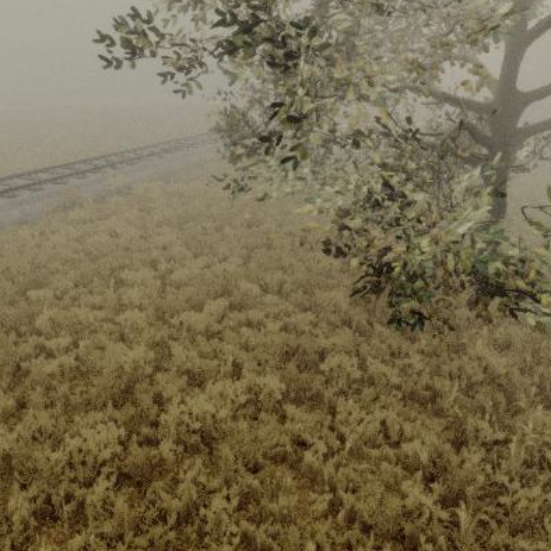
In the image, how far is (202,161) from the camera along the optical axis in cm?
2227

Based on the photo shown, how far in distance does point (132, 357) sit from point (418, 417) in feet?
14.7

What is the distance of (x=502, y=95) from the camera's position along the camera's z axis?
9.49m

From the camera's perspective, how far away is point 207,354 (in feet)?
26.7

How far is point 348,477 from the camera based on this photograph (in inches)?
244

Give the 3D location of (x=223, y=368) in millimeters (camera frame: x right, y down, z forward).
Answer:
(-911, 1516, 7843)

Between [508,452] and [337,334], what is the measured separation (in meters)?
3.28

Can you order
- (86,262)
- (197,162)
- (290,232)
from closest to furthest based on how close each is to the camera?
(86,262) < (290,232) < (197,162)

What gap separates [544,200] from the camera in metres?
18.3

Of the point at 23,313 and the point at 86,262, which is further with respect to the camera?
the point at 86,262

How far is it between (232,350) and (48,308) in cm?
369

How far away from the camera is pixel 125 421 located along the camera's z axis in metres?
6.73

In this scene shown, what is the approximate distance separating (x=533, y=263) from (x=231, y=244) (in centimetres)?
812

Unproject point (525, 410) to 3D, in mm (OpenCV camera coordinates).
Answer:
(3531, 1854, 6934)

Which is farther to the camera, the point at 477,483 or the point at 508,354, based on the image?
the point at 508,354

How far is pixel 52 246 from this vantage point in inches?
462

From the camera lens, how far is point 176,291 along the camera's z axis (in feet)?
32.8

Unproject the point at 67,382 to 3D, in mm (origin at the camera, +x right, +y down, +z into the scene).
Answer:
(-3322, 1655, 7283)

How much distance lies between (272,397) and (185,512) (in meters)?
2.09

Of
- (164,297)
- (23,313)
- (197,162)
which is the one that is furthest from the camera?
(197,162)

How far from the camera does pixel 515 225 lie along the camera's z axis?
1570cm

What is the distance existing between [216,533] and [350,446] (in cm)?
212

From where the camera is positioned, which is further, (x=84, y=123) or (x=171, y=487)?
(x=84, y=123)
